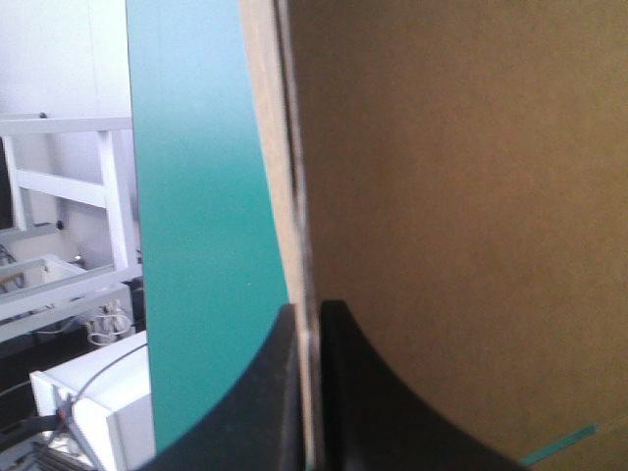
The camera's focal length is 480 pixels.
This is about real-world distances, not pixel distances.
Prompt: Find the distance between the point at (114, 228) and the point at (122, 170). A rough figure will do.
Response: 0.4 metres

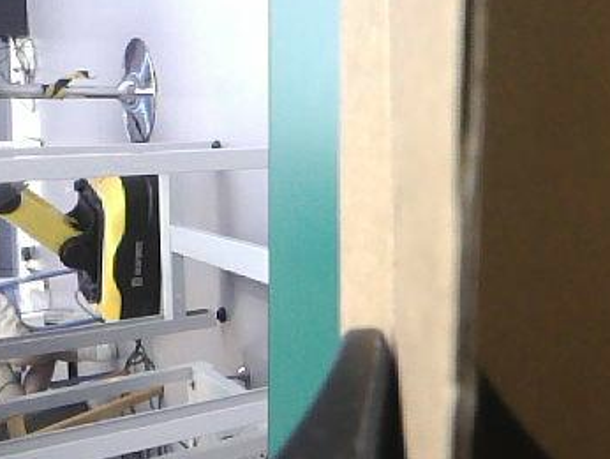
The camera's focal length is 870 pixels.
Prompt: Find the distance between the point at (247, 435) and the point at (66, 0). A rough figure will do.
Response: 2.9 metres

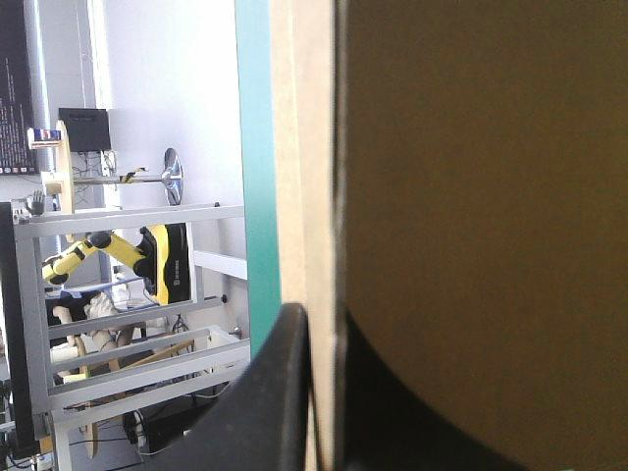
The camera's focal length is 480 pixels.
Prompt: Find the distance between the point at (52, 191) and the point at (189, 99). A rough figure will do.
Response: 1.3 metres

